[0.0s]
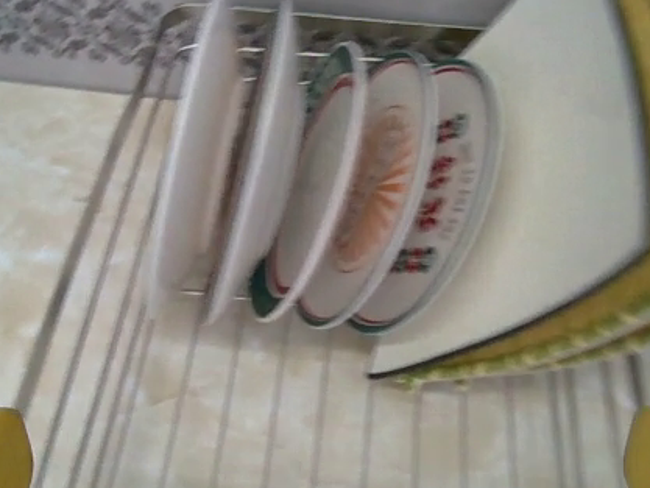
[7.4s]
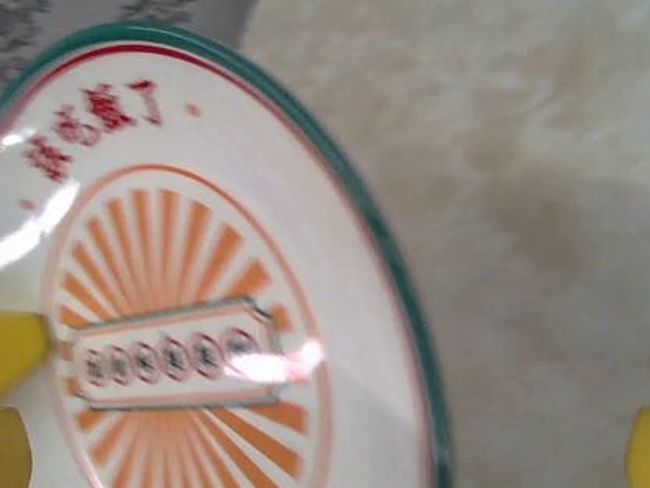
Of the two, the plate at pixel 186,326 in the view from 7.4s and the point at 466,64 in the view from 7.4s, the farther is the point at 466,64 in the view from 7.4s.
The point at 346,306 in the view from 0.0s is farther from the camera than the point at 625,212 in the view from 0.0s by 11 centimetres.
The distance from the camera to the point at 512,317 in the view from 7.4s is 32 centimetres.
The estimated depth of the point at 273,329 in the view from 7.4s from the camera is 16 centimetres.
